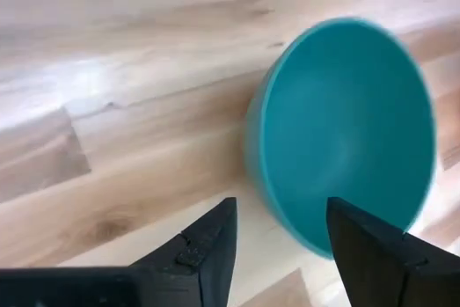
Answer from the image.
Input: Forward distance along the gripper's pointing direction, fingertips to the plain blue bowl near 340,144, in centimetres? Just the number.
Output: 15.3
Input: Lateral offset direction of the plain blue bowl near 340,144 relative to the TCP: left or right?
Output: right
